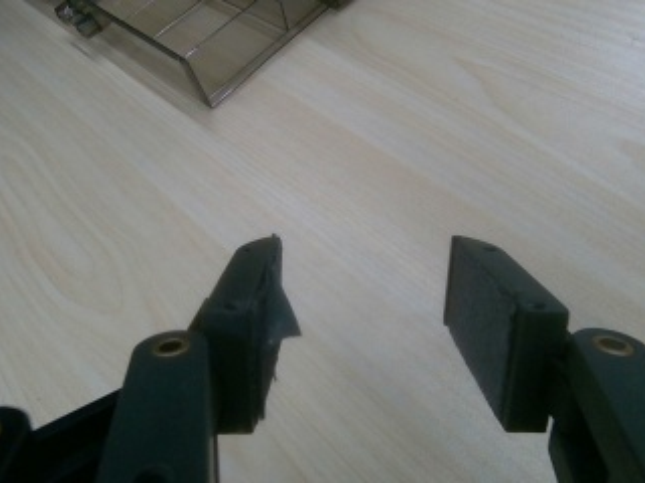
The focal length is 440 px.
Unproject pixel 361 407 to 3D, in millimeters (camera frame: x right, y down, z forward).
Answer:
(14, 57, 149)

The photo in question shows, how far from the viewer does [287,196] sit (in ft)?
0.642

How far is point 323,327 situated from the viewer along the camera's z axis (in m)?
0.164

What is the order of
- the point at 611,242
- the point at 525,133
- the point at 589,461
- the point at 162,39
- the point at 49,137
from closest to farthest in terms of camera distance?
1. the point at 589,461
2. the point at 611,242
3. the point at 525,133
4. the point at 49,137
5. the point at 162,39

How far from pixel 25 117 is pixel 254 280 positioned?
0.241m

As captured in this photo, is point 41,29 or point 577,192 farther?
point 41,29

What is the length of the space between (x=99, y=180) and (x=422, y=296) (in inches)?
6.49

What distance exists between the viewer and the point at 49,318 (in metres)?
0.182

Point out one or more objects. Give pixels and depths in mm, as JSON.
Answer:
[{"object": "box", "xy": [204, 41], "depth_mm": 207}]

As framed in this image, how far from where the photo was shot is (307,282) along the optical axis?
0.571 ft

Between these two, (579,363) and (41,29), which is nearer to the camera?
(579,363)

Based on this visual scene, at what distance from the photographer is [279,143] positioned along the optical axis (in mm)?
211

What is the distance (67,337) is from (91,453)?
0.134 metres

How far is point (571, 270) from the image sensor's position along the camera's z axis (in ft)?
0.531

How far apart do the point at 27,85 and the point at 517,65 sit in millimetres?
278

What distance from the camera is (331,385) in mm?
154

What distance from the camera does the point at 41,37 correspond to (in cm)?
28.7

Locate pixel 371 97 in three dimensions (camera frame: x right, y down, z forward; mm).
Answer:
(25, -72, 217)
